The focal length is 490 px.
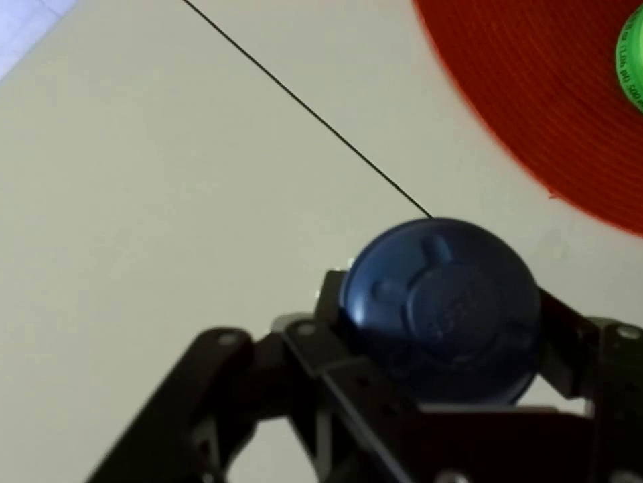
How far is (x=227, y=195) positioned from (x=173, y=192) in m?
0.03

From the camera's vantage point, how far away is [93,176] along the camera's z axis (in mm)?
236

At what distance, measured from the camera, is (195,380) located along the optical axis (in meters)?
0.10

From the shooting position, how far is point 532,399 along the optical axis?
0.24 m

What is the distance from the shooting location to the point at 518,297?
130 mm

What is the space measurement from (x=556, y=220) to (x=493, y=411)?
177 mm

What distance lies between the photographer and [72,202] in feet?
0.77

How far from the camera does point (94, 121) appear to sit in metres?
0.24

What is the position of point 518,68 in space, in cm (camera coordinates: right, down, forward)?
(9.9, -8.7, 24.3)

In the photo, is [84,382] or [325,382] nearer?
[325,382]

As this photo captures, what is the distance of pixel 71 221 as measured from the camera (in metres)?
0.23

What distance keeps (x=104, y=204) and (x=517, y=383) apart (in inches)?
7.72

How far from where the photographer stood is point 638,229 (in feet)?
0.80

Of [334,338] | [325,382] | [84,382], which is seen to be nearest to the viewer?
[325,382]

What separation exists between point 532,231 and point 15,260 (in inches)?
9.80

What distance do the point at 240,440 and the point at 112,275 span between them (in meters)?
0.15

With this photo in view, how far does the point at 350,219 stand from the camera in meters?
0.24

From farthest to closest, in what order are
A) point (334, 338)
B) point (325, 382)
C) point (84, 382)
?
point (84, 382) → point (334, 338) → point (325, 382)

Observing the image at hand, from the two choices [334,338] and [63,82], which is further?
[63,82]

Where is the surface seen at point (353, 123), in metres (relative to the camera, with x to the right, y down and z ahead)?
(0.016, -0.058, 0.242)

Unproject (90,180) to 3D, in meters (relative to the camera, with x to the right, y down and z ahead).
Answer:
(-0.109, -0.029, 0.236)

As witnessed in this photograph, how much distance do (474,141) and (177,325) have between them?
17.1 cm

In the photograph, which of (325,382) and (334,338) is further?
(334,338)
